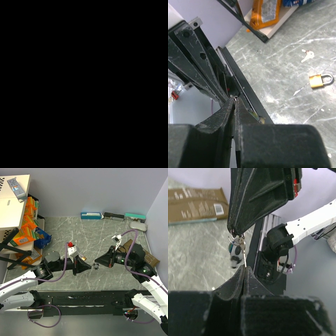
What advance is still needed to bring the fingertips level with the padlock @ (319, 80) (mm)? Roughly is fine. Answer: About 172 millimeters, forward only.
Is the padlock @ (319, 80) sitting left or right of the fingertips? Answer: The padlock @ (319, 80)? right.
